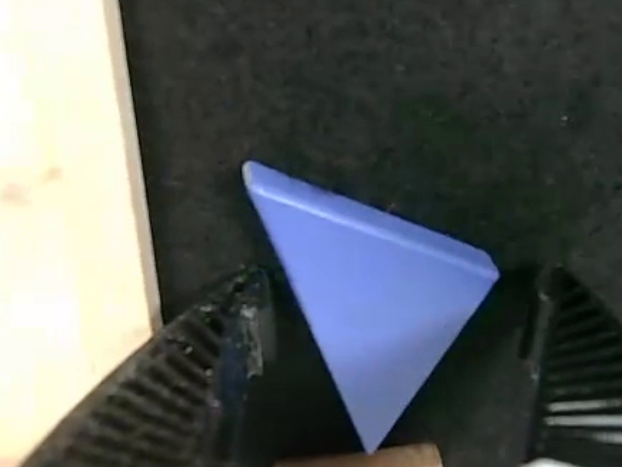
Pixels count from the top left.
(1) the depth at point <618, 356>?
Solution: 9.9 centimeters
(2) Let me know the depth of point <322, 452>.
Solution: 14.8 centimeters
(3) Which one's nearer, point <216, 116> or point <531, 247>?
Solution: point <216, 116>
(4) Next, the distance between point <322, 452> and point <618, 356>.
Solution: 7.3 centimeters
(5) Could you estimate how far point <472, 74> is from the camera?
Solution: 11.0 centimeters
(6) Depth to point <273, 114>, please.
Solution: 10.9 centimeters
